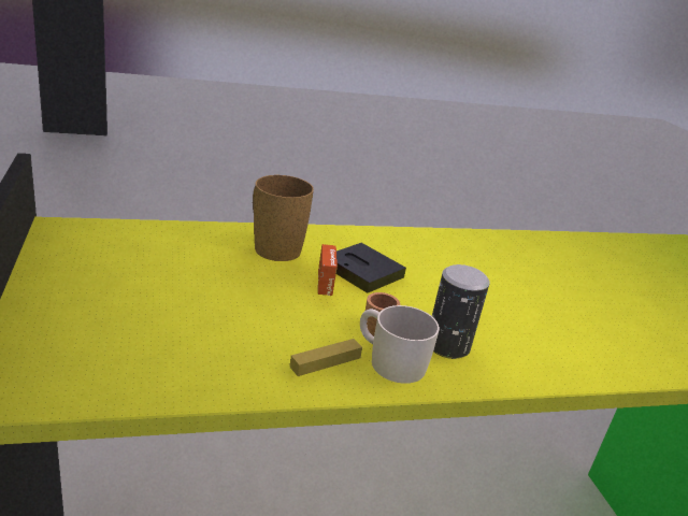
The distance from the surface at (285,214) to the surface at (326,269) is 122 millimetres.
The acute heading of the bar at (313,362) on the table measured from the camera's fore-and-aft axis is 53 degrees.
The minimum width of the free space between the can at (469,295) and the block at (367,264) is 136 millimetres.
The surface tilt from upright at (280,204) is 1 degree.
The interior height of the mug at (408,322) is 69 millimetres.
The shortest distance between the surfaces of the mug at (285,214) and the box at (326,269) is 48 millimetres.
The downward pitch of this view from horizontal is 28 degrees.
